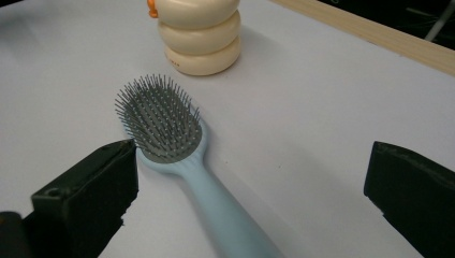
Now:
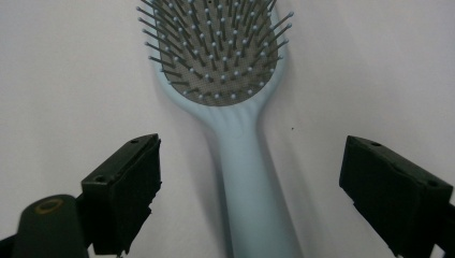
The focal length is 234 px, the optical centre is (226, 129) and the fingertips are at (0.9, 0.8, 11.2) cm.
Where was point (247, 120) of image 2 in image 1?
[197, 162]
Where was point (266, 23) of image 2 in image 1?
[188, 113]
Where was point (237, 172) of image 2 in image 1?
[201, 191]
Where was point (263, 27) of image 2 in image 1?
[186, 115]
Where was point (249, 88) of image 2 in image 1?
[191, 146]
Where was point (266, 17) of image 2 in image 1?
[187, 111]
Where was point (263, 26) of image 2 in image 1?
[186, 115]
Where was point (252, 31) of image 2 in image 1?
[182, 118]
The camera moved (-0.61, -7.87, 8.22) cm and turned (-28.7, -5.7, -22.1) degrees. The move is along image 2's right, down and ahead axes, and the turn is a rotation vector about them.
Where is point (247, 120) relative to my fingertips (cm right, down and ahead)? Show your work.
Same point in image 1: (197, 162)
Lens distortion: small
Corrected for the turn = (197, 162) rotated by (28.7, 5.7, 22.1) degrees = (232, 34)
Shift in y = 34 - 120 = -86 px
Pixels from centre = 34 - 129 = -95 px
Depth = (focal length * move down - pixels from centre * move ahead) / shift = (234 * (-7.87) - (-95) * 8.22) / (-86) = (-1841.58 - (-780.9)) / (-86) = -1060.68 / (-86) = 12.3 cm
Right of the camera = (x - centre x) * depth / focal length = (247 - 226) * 12.3 / 234 = 1.1 cm
Down from the camera = (y - centre y) * depth / focal length = (120 - 129) * 12.3 / 234 = -0.5 cm
Offset = (right, down, depth) - fingertips = (1.1, -0.5, 12.3) - (0.9, 0.8, 11.2) = (0.2, -1.3, 1.1) cm
Between the fingers? maybe
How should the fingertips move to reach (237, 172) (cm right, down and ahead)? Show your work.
Same point in image 1: (201, 191)
Lens distortion: small
Corrected for the turn = (201, 191) rotated by (28.7, 5.7, 22.1) degrees = (226, 65)
Shift in y = 65 - 172 = -107 px
Pixels from centre = 65 - 129 = -64 px
Depth = (focal length * move down - pixels from centre * move ahead) / shift = (234 * (-7.87) - (-64) * 8.22) / (-107) = (-1841.58 - (-526.08)) / (-107) = -1315.5 / (-107) = 12.3 cm
Right of the camera = (x - centre x) * depth / focal length = (237 - 226) * 12.3 / 234 = 0.6 cm
Down from the camera = (y - centre y) * depth / focal length = (172 - 129) * 12.3 / 234 = 2.3 cm
Offset = (right, down, depth) - fingertips = (0.6, 2.3, 12.3) - (0.9, 0.8, 11.2) = (-0.3, 1.5, 1.1) cm
Between the fingers? maybe
